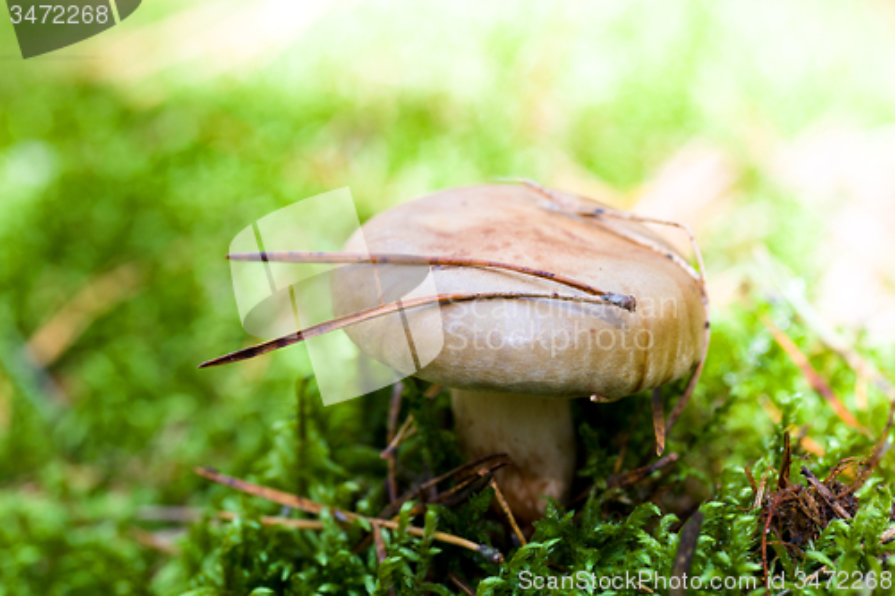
Operator: Please work out how wide the mushroom stem seen at (521, 442) is. Reply in plain English.
Robot: Side to side, the width of the mushroom stem seen at (521, 442) is about 1.7 cm.
Operator: Length of the small stick seen at (407, 306)? Reply in plain English.
Robot: End to end, the small stick seen at (407, 306) spans about 5.5 cm.
Operator: What's the distance to the mushroom stem seen at (521, 442) from the camera position? Reply in plain English.
Robot: Seen from the camera, the mushroom stem seen at (521, 442) lies at a depth of 11.4 cm.
Operator: Measure how far the small stick seen at (407, 306) and the mushroom stem seen at (521, 442) are from each other. Reply in plain English.
Robot: The distance from the small stick seen at (407, 306) to the mushroom stem seen at (521, 442) is 3.7 cm.
